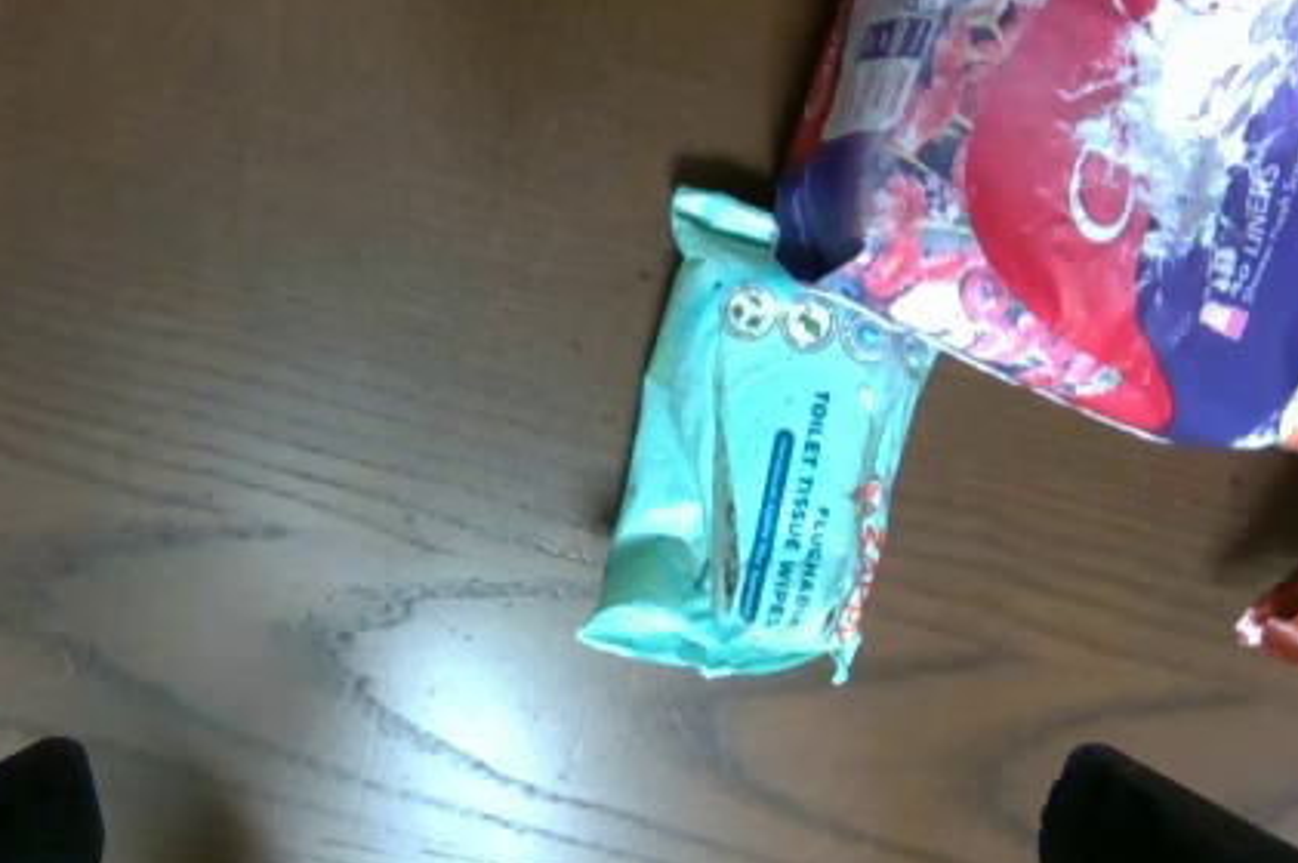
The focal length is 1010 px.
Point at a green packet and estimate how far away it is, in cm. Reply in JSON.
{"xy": [781, 389], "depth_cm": 24.8}
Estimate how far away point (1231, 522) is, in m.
0.299
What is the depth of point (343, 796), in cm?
30.6
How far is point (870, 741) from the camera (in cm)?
31.1
